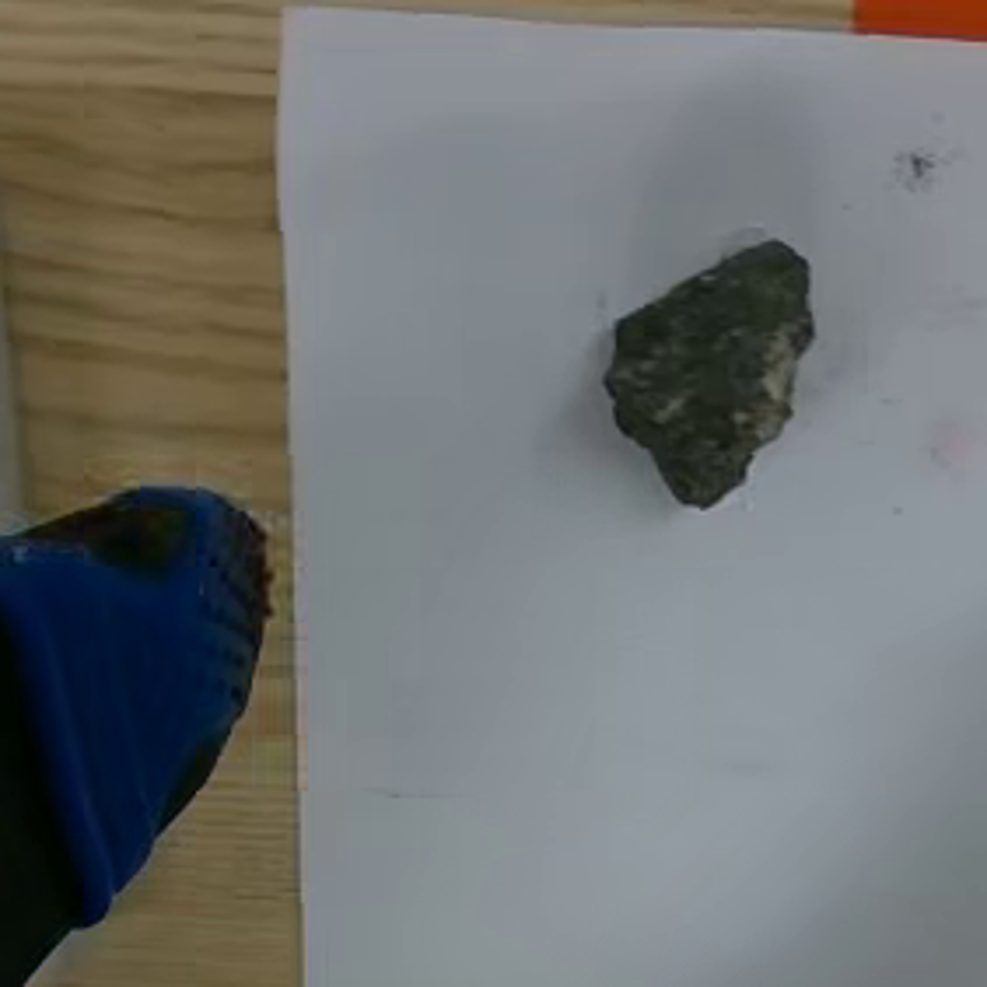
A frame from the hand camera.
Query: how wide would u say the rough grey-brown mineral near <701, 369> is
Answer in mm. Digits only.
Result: 23
